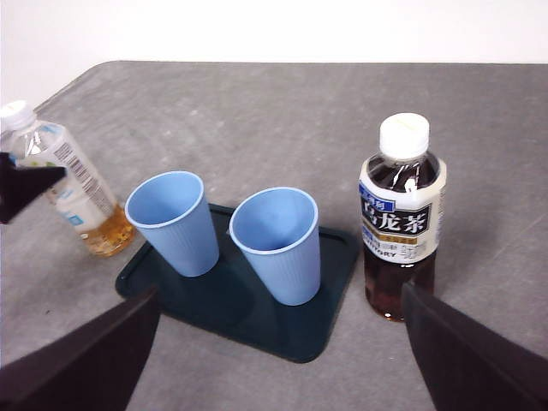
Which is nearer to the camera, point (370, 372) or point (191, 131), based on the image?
point (370, 372)

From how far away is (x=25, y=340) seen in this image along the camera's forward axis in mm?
440

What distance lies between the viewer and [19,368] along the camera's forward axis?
7.6 centimetres

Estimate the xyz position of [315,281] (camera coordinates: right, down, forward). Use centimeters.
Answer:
(3.5, 7.8, 39.0)

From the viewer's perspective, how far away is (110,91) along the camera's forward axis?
85.1 centimetres

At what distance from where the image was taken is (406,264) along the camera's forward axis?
0.308 meters

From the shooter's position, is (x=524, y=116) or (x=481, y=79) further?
(x=481, y=79)

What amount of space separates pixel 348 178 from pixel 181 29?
54.8cm

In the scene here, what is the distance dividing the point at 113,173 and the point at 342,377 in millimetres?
482

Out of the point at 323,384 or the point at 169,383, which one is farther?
the point at 169,383

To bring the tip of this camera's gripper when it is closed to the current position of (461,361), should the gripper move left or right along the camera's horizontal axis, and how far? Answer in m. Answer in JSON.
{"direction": "right", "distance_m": 0.040}

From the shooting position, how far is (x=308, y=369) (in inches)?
14.19

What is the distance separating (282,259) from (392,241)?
0.095 metres

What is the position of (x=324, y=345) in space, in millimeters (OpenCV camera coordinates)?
(42, 136, 371)

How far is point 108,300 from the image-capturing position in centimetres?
45.8

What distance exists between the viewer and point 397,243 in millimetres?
291

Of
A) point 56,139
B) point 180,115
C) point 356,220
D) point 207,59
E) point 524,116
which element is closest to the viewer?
point 56,139

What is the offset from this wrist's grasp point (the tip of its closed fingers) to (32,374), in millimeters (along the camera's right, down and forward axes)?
(-48, 3, -50)

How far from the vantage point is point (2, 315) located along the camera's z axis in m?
0.471

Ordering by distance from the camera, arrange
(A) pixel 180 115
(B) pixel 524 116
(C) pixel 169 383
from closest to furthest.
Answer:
(C) pixel 169 383, (B) pixel 524 116, (A) pixel 180 115

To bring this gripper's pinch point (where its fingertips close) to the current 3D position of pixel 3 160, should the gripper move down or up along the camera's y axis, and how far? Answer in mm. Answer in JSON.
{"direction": "up", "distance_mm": 71}

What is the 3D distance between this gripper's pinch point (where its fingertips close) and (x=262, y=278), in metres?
0.257

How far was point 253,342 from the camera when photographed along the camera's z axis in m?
0.381

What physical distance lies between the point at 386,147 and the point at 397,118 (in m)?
0.022

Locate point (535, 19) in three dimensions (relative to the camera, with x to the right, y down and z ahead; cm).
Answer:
(38.7, -28.1, 58.4)

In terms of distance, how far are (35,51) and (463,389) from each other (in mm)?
1230

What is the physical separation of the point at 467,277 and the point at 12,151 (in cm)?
47.8
